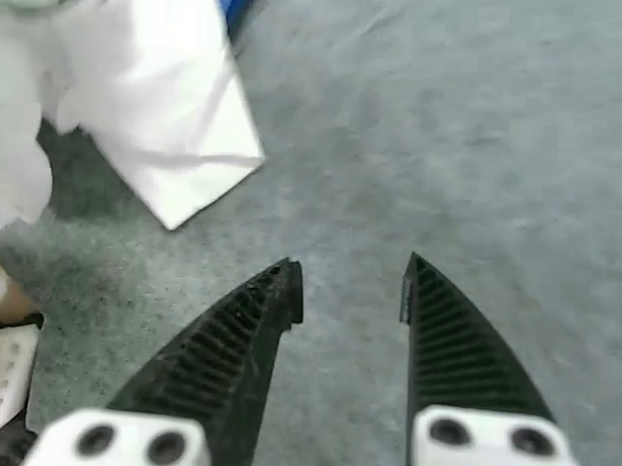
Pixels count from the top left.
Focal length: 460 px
Quick one: depth of the point at x=198, y=48?
22.7 centimetres
How far from the camera would you say the point at x=492, y=288 is?
24.7 centimetres
Any idea how far the point at x=504, y=295 is from the point at x=198, y=48?
20.4 centimetres
How long would a straight line from the point at x=492, y=288 to the point at x=579, y=182 be?
7.0 centimetres
Can you tell how far the point at x=345, y=45 is from the camera?
23.1 centimetres
